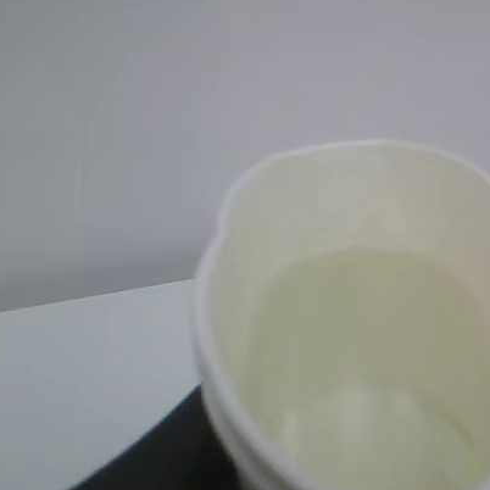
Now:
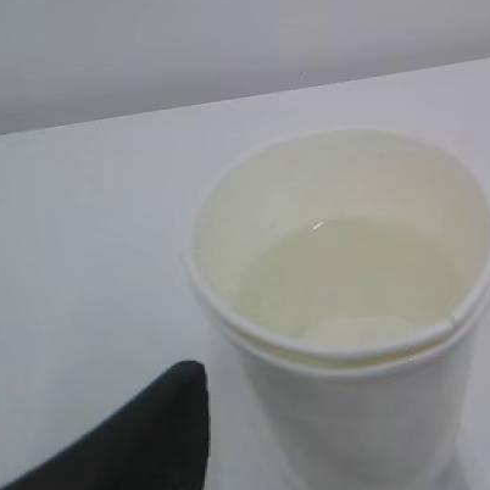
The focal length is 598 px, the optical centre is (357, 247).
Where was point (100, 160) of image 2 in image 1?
[25, 356]
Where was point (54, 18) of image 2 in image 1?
out of view
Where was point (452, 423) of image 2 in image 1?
out of view
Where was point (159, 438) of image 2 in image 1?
on the gripper
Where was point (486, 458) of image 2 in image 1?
out of view
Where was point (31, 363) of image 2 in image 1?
out of view
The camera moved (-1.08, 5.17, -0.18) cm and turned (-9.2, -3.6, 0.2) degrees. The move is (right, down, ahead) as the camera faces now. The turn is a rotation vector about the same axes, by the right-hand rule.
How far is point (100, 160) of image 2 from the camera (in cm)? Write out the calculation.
Match in image 1: (25, 356)
Lens distortion: small
Without the rotation = (25, 356) rotated by (9.2, 3.6, -0.2) degrees = (78, 258)
Shift in y = 258 - 160 = 98 px
Pixels from centre = 258 - 247 = 11 px
Depth = (focal length * move down - pixels from centre * move ahead) / shift = (598 * 5.17 - 11 * (-0.18)) / 98 = (3091.66 - (-1.98)) / 98 = 3093.64 / 98 = 31.6 cm
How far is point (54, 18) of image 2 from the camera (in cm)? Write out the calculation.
Match in image 1: out of view, so can't triangulate
Depth ~ 33.7 cm
